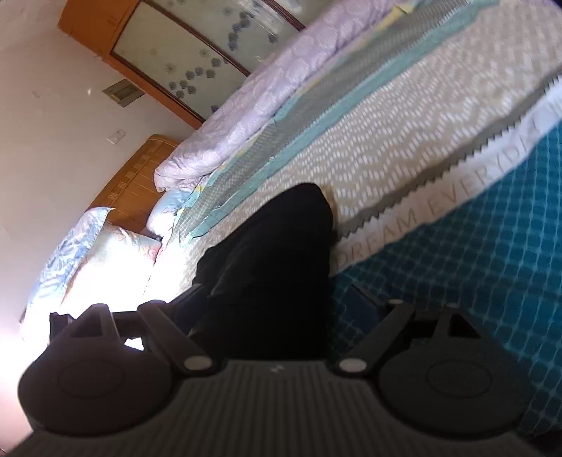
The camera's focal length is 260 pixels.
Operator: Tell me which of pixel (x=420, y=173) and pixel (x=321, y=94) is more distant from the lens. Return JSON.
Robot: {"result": "pixel (x=321, y=94)"}
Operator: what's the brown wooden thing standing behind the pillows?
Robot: It's the headboard of the bed.
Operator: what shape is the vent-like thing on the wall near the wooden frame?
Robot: rectangular
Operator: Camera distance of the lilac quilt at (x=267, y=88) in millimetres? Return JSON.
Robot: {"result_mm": 910}
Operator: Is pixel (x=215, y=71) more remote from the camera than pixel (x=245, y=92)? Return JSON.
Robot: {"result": true}
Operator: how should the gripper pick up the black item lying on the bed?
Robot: pinch a raised fold, lift gently
